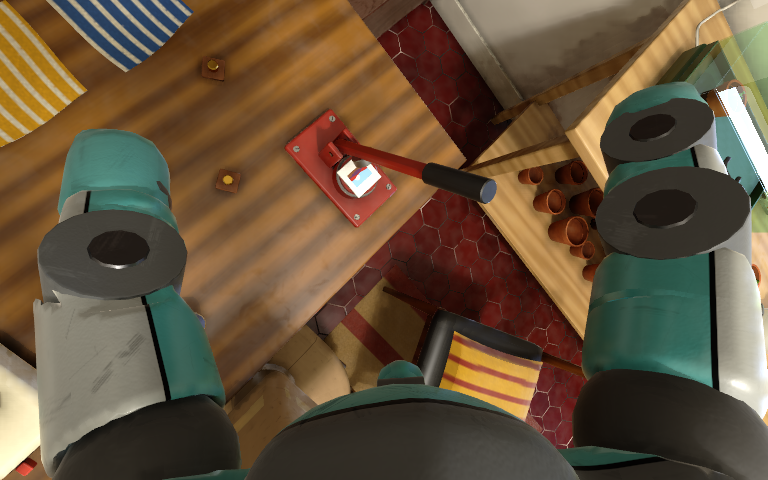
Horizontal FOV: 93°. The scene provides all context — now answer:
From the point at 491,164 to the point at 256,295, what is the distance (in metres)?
0.800

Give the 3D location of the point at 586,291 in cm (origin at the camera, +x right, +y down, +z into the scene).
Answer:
(80.8, 20.5, 146.0)

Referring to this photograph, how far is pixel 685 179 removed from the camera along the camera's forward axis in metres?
0.069

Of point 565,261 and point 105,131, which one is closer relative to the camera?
point 105,131

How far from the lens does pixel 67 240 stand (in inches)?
2.59

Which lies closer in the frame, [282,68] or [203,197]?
[203,197]

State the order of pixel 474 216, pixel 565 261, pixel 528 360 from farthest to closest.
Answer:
pixel 474 216 → pixel 565 261 → pixel 528 360

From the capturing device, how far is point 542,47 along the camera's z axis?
1313mm

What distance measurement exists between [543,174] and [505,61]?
491 mm

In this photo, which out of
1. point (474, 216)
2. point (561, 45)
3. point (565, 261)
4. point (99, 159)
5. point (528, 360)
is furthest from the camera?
point (474, 216)

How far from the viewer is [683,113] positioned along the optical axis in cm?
8.0

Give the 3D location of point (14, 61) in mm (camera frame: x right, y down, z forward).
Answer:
(-455, -220, 450)

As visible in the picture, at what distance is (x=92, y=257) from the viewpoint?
6.5cm

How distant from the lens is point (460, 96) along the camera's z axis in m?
1.557

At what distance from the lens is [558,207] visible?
132.5cm

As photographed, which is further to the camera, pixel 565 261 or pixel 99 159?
pixel 565 261

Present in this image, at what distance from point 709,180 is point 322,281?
1.811 ft

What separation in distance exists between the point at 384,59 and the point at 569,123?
1129 millimetres

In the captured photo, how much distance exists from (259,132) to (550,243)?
3.893 feet

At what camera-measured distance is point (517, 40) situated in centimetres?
136.3

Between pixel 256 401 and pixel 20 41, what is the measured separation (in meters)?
0.542

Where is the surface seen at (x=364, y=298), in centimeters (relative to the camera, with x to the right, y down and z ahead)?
(-7.5, 22.5, 140.9)

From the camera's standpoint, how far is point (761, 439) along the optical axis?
0.046m
